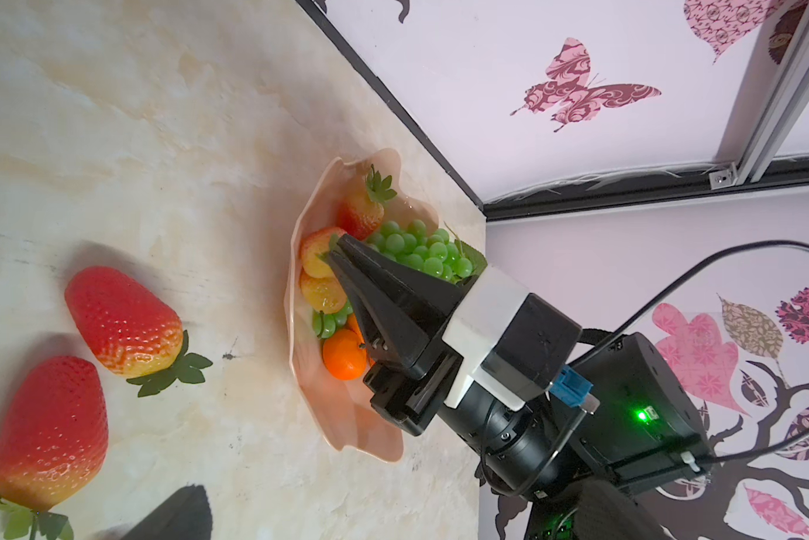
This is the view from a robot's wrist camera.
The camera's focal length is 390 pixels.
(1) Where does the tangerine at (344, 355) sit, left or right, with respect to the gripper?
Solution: left
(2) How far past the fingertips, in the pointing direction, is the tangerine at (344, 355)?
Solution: 22 cm
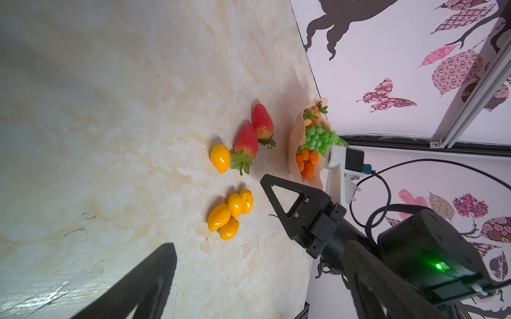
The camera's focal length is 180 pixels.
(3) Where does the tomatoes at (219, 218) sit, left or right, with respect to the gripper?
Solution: left
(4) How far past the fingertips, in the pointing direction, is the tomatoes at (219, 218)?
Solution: 12 cm
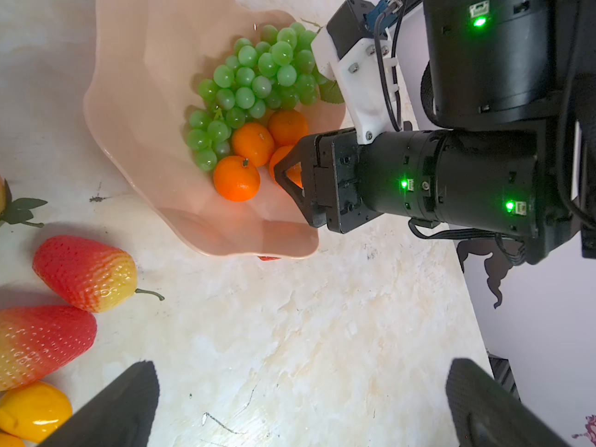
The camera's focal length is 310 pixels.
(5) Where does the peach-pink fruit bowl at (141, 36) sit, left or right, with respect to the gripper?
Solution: left
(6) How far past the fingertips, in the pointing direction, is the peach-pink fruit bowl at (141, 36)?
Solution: 22 cm
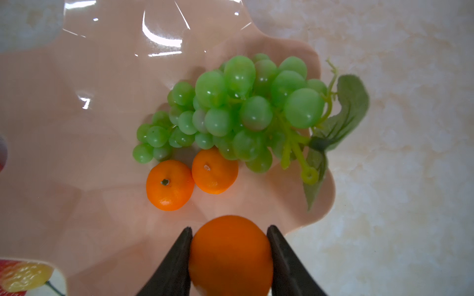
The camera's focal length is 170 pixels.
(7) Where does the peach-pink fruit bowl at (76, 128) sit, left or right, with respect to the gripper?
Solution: left
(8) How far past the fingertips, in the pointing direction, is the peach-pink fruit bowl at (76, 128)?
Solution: 8 cm
